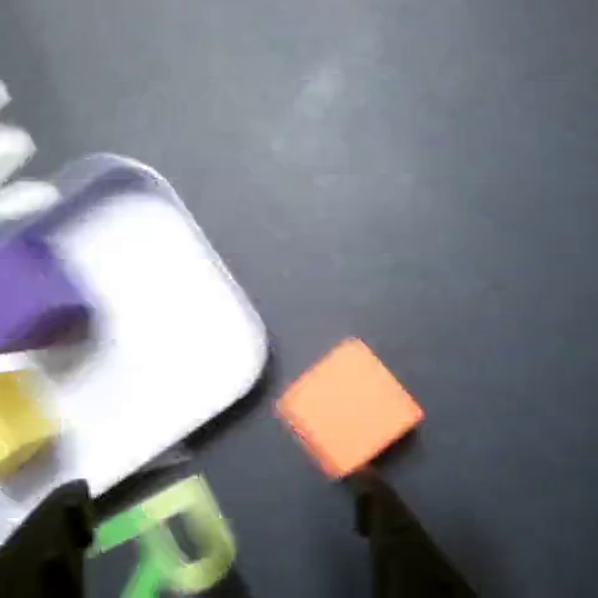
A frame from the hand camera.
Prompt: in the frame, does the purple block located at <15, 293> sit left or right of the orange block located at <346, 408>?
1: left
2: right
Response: 1: left

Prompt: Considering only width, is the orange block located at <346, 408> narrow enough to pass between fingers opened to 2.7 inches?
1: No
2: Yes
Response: 2: Yes

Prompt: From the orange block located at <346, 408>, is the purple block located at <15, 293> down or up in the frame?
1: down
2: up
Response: 2: up

